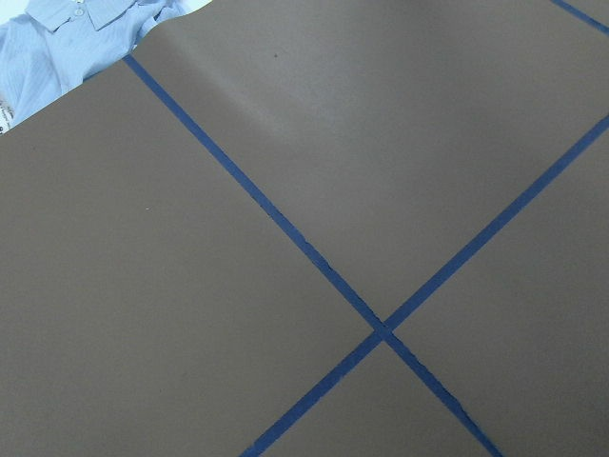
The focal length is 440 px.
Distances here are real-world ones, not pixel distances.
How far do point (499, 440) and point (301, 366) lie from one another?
0.155m

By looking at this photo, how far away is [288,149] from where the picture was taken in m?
0.429

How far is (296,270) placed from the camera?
0.382 meters

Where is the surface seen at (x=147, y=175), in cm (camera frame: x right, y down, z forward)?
(-15.1, -5.3, 42.6)

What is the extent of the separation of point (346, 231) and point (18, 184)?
1.058 feet

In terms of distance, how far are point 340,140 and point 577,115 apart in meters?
0.230

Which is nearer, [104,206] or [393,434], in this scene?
[393,434]

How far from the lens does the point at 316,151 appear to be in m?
0.426

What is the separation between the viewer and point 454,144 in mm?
421

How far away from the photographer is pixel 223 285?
380 millimetres

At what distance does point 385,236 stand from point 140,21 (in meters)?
0.454

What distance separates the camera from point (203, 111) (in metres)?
0.451

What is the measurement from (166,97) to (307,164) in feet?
0.555

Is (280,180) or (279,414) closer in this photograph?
(279,414)

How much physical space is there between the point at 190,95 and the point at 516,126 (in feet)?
1.069

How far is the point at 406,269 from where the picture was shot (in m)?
0.377

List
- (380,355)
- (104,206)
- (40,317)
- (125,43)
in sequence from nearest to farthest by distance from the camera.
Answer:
(380,355) < (40,317) < (104,206) < (125,43)

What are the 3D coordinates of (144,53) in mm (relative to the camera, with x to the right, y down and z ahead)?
(-176, -194, 484)

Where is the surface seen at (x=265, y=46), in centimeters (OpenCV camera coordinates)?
(-4.3, -20.0, 48.0)

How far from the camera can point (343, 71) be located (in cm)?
46.1

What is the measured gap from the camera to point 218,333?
36.5 centimetres

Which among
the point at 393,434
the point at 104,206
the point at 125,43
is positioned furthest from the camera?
the point at 125,43

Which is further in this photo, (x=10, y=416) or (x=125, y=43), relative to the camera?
(x=125, y=43)
